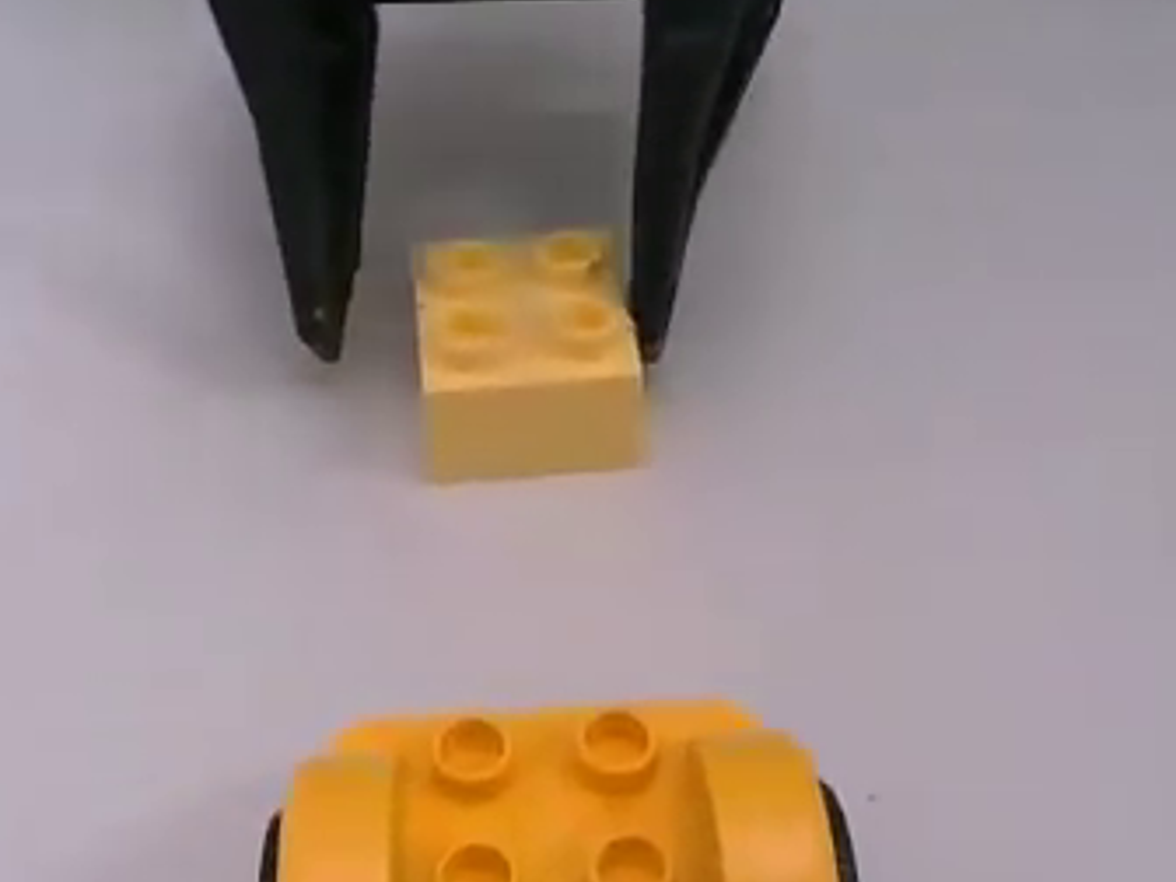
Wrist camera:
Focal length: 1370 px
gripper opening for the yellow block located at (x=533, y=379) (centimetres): 3.1
